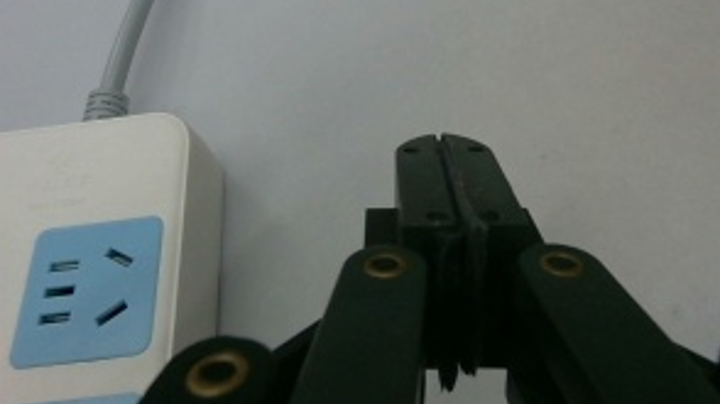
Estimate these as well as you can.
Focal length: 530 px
Does the blue socket panel @ (89, 292) have a width larger than 2 centimetres? Format: JSON
Answer:
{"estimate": true}
How far is the white power strip @ (72, 216) from where the picture was taken? Report lengths in cm. Format: JSON
Answer:
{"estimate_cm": 14.2}
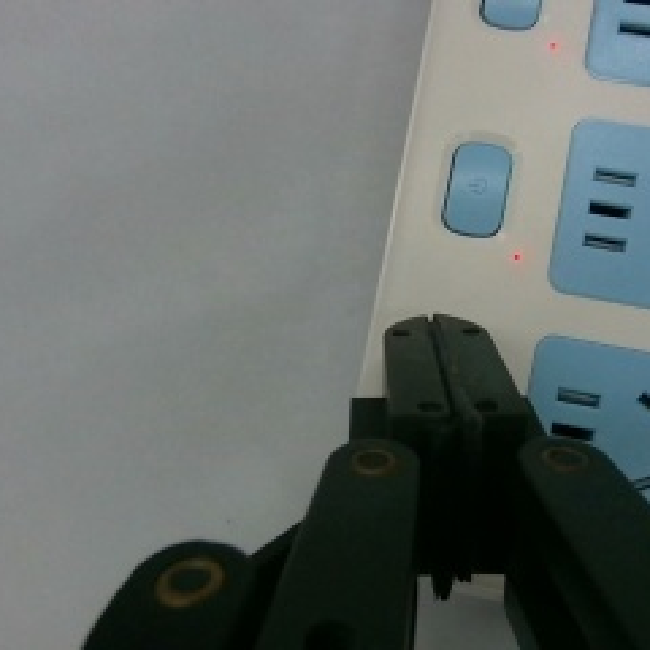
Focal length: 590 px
How far is the blue switch button @ (475, 188) from where the picture was taken? Report lengths in cm. Format: JSON
Answer:
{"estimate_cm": 11.3}
